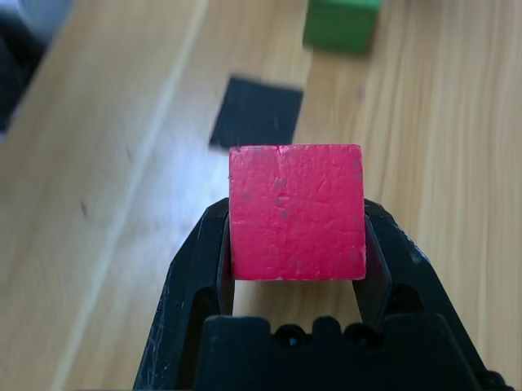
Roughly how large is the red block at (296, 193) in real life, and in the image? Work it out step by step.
True span ~ 4.2 cm
Edge pixels: (295, 145), (298, 280)
Span in the image = sqrt((298 - 295)**2 + (280 - 145)**2) = 135 px
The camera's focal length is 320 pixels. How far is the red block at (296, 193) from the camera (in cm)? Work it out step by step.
Depth = focal length * true span / span in the image = 320 * 4.2 / 135 = 10.0 cm
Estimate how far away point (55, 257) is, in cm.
16.5
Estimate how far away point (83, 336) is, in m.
0.15
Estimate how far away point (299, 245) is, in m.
0.10
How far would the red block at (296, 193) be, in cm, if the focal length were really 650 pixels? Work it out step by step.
Depth = focal length * true span / span in the image = 650 * 4.2 / 135 = 20.2 cm
